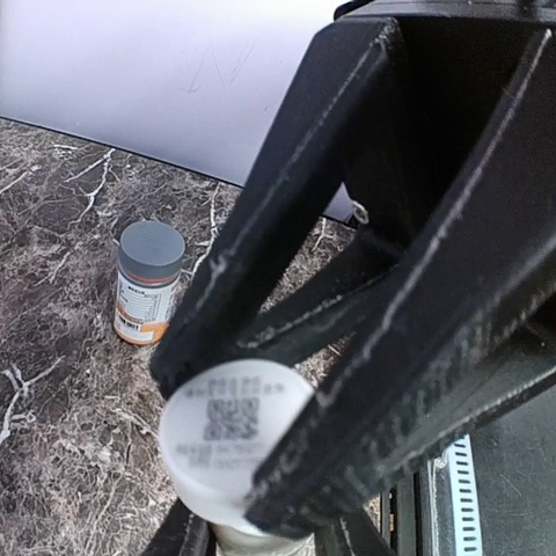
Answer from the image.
Prompt: To be horizontally centred in the wrist-camera photo, does the cap at column 152, row 248 need to move right or left?
Response: right

Prompt: Straight-line distance from the fingertips of the gripper to the small white bottle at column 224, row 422: at most 0.1 m?
Response: yes

Prompt: Would the fingertips overshoot the level of the cap at column 152, row 248 were the gripper moved 0.32 m forward along its axis?
Response: yes

Prompt: The cap at column 152, row 248 remains still. In the picture, must the small white bottle travel down or up to get to it?
Response: up

